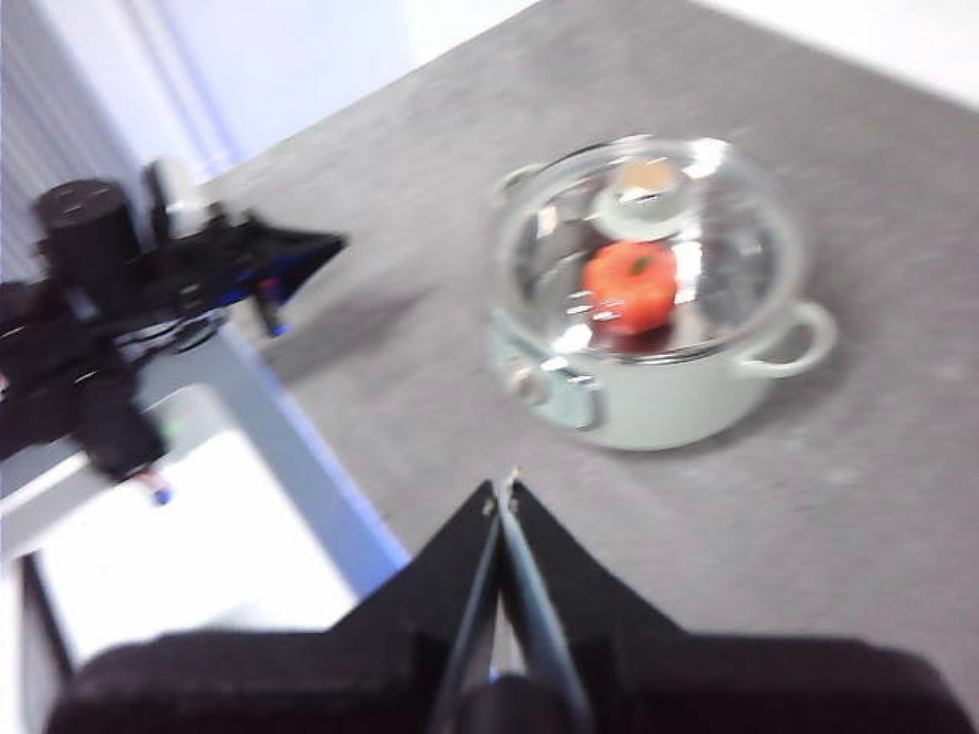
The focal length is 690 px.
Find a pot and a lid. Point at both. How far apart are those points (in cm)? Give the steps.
Pot: at (660, 398), depth: about 48.8 cm
Lid: at (649, 231), depth: about 49.5 cm
Offset in the image plane: about 12.0 cm
Depth offset = 49.5 - 48.8 = 0.7 cm
Straight-line distance = sqrt(offset in the image plane^2 + depth offset^2) = sqrt(12.0^2 + 0.7^2) = 12.0 cm
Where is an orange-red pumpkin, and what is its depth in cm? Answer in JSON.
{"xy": [630, 286], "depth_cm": 55.1}
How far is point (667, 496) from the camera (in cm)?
54.7
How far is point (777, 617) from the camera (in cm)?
48.3
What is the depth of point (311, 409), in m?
0.640
